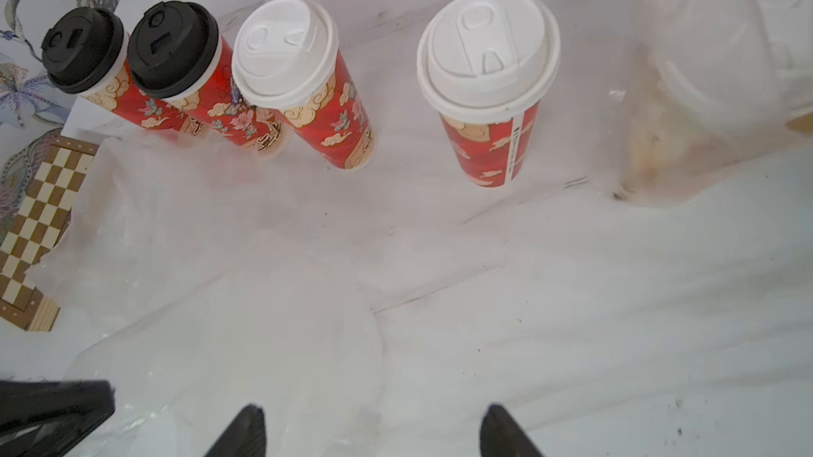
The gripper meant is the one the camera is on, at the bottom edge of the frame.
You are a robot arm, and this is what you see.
Report the horizontal and vertical correction that brings the gripper in line with the bagged white-lidded cups at (799,31).

Right by 8.2 inches, then up by 2.9 inches

camera to the bagged white-lidded cups at (799,31) distance pls

7.6 inches

